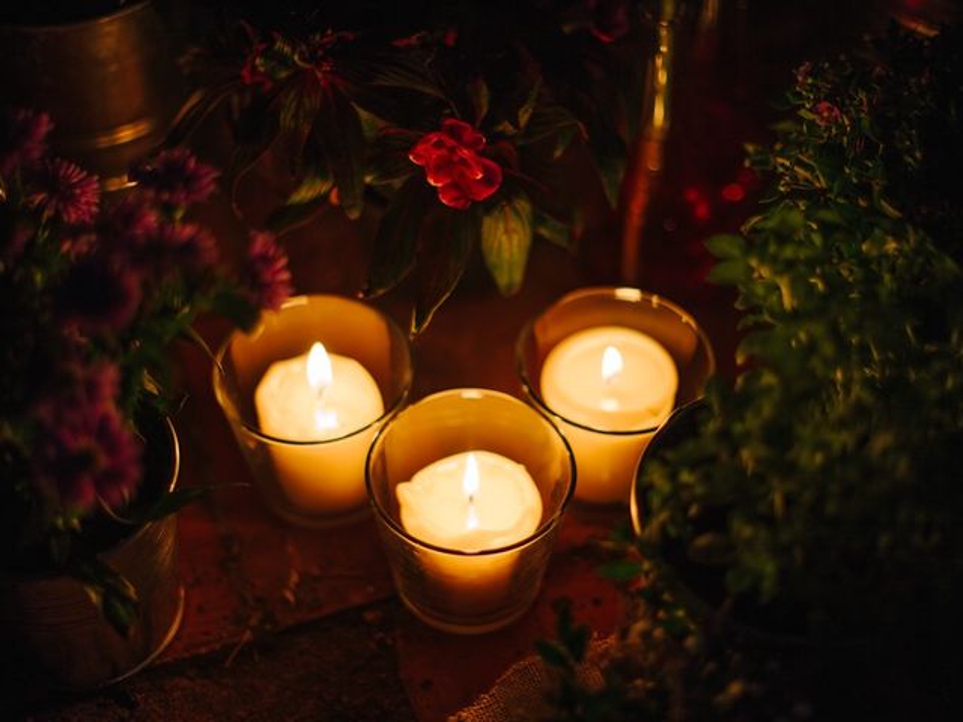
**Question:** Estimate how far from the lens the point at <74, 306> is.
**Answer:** around 44.6 cm

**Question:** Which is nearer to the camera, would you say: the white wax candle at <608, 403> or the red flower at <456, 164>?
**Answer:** the red flower

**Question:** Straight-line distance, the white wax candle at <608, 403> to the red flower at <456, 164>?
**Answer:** around 13.5 cm

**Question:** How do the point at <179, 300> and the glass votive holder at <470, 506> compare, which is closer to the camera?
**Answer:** the point at <179, 300>

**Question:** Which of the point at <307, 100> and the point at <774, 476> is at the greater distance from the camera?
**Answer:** the point at <307, 100>

